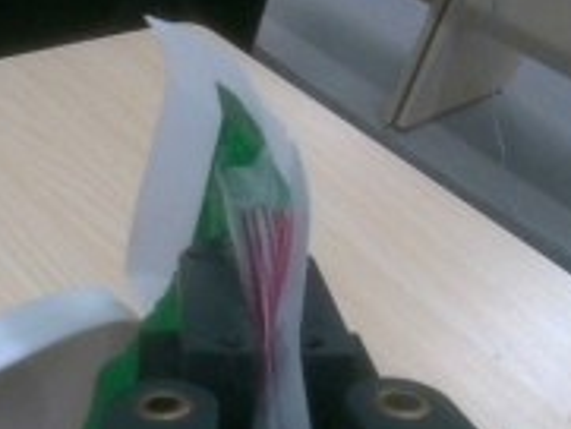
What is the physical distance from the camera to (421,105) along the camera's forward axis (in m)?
2.061

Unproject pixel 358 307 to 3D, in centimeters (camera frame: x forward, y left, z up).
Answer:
(41.7, -4.1, -5.5)

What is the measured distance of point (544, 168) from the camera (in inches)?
85.17

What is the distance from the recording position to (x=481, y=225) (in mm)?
521

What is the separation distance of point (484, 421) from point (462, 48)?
1773 mm

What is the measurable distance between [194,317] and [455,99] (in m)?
2.205

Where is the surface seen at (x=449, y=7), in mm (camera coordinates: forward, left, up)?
(1838, -403, 519)

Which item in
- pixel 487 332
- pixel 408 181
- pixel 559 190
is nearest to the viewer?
pixel 487 332

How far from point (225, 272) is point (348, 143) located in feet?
1.533

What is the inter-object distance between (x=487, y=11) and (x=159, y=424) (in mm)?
1914

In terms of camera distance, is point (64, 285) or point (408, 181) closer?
point (64, 285)

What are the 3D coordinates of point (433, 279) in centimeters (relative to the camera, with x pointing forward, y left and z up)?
(45.8, -9.3, -4.2)

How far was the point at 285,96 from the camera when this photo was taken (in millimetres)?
592

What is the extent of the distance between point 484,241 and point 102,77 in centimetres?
31.1

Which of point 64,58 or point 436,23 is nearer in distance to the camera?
point 64,58

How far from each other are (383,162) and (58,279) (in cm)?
28.2

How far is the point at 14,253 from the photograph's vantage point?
36.9 centimetres

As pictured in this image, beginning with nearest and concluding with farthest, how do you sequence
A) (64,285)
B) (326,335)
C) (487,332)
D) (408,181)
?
(326,335)
(64,285)
(487,332)
(408,181)

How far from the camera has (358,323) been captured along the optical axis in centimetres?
40.6

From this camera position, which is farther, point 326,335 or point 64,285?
point 64,285

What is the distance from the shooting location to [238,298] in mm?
92

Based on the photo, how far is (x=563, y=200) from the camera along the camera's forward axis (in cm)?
205.9

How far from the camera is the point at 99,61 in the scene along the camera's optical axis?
0.551 meters
